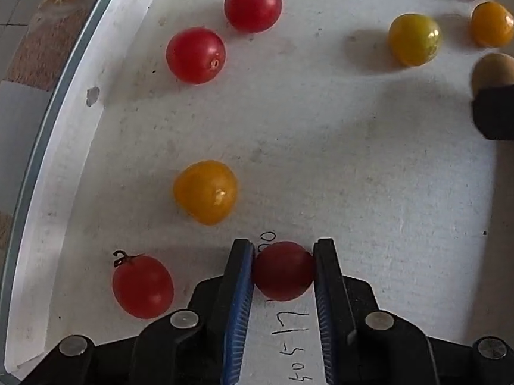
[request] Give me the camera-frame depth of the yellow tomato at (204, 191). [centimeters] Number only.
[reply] 11.4
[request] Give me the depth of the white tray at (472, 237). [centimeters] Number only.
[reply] 13.1
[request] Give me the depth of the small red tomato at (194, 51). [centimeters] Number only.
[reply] 12.6
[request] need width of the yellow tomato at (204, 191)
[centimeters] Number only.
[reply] 2.0
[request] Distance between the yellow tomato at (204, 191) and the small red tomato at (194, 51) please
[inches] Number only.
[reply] 2.0
